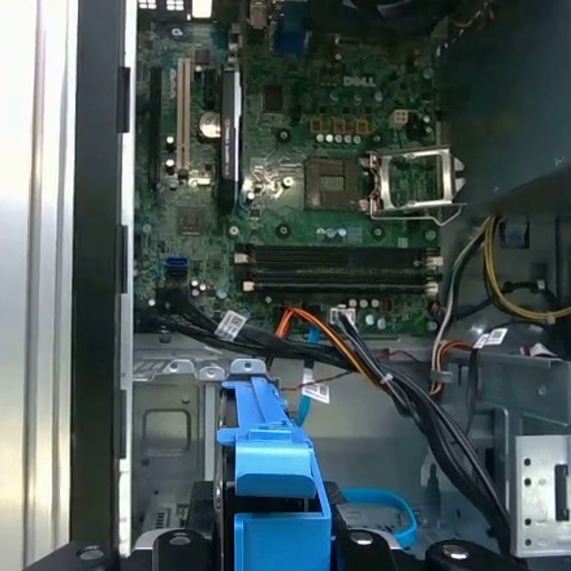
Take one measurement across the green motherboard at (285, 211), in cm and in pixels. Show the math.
Real size ≈ 20.0 cm
Endpoints: (282, 305), (291, 55)
Size in the image = √((291 - 282)² + (305 - 55)²) = 250 px
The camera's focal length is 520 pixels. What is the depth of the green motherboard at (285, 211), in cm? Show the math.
Depth = focal length × real size / size in the image = 520 × 20.0 / 250 = 41.6 cm
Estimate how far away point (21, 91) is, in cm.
40.9
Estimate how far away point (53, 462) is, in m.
0.398
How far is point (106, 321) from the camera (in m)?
0.232
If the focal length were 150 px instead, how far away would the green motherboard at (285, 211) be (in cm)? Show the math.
Depth = focal length × real size / size in the image = 150 × 20.0 / 250 = 12.0 cm
